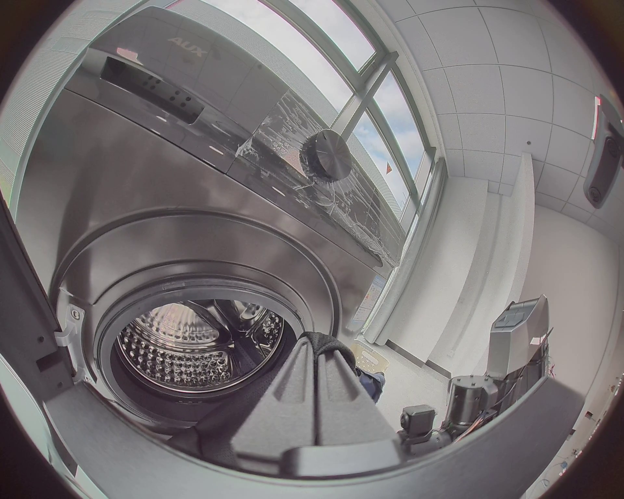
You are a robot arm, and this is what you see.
From the viewpoint of this photo, pixel 231,251 is 161mm away.
Pixel 376,390 appears at a camera distance of 500mm.
Measured in 3D, the distance from pixel 231,251 to pixel 412,253 is 2251mm.
The segment joining pixel 223,351 and pixel 388,252 has a length of 576mm.
The depth at pixel 388,252 is 314mm.
The distance separating pixel 333,122 and pixel 376,390 is roughly 1561mm.
Between pixel 409,219 and pixel 223,351, the one that lies farther from the camera is pixel 409,219.
